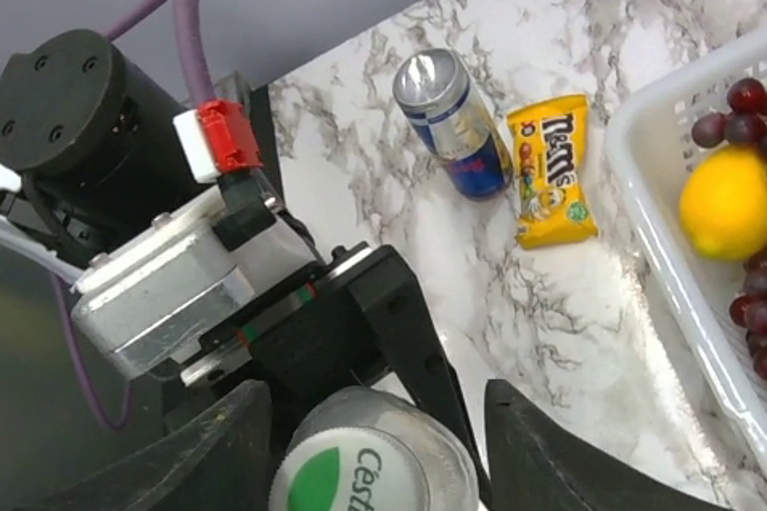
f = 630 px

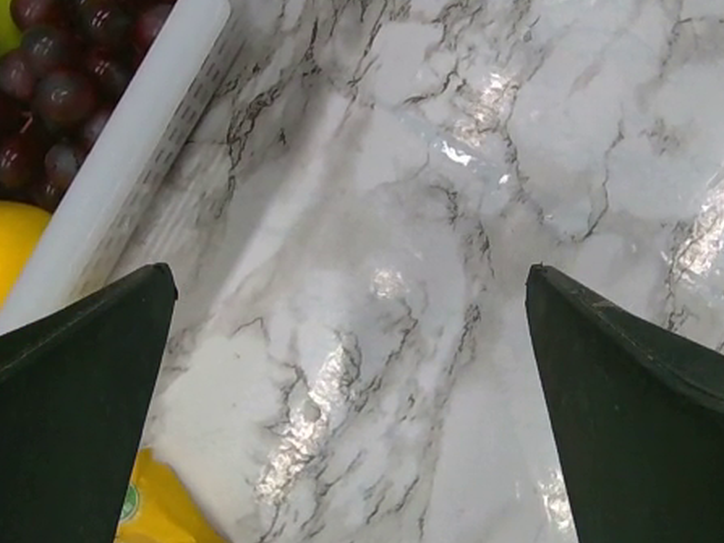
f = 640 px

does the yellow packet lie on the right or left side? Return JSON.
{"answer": "left"}
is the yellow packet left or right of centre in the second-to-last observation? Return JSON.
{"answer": "right"}
